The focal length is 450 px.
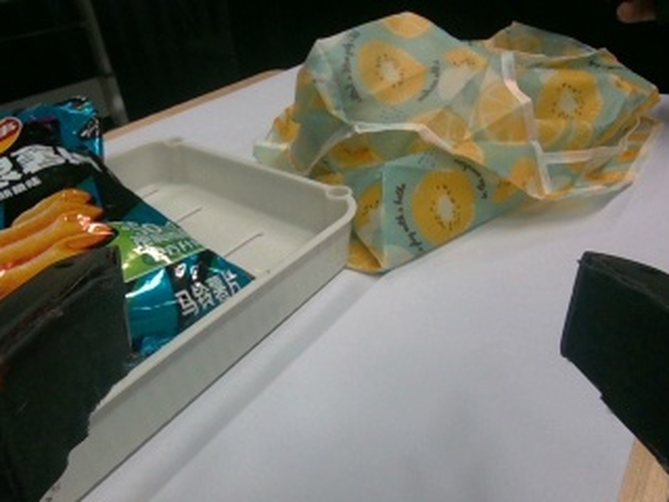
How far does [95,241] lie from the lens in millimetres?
199

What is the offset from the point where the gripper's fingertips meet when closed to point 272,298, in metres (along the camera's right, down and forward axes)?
(-0.034, 0.018, 0.118)

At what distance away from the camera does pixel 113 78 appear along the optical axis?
1.689m

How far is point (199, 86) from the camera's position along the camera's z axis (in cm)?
197.8

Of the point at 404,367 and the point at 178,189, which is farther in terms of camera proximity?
the point at 178,189

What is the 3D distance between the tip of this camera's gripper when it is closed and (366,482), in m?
0.103

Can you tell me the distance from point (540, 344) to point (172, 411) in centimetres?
17.8

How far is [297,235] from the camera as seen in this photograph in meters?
0.307

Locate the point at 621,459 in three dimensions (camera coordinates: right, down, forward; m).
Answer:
(0.110, 0.080, 0.181)

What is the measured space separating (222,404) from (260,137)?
0.328 meters

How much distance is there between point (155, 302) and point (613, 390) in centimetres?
17.2

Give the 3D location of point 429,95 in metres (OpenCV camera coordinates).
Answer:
(0.059, -0.098, 0.289)

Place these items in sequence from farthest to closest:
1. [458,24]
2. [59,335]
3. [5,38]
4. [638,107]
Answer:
[5,38] > [458,24] > [638,107] > [59,335]

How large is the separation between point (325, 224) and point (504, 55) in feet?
0.527

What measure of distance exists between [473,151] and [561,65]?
0.115m

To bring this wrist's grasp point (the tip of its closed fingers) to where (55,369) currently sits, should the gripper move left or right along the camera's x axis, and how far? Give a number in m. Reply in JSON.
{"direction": "left", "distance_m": 0.043}

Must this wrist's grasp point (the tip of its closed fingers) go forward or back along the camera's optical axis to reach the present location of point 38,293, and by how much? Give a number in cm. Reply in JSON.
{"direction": "back", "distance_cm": 4.8}

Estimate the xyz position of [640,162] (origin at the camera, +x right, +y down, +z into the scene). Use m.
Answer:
(0.241, -0.070, 0.373)

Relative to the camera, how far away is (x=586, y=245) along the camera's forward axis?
0.976ft

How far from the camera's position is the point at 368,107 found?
0.940ft

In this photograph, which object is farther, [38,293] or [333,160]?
[333,160]

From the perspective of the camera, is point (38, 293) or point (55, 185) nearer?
point (38, 293)

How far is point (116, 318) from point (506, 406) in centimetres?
17.6

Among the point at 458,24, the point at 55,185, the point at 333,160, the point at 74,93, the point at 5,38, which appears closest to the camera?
the point at 55,185

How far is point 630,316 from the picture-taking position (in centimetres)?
8.0

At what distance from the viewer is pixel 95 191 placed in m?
0.226

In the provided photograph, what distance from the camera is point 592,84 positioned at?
0.327 meters
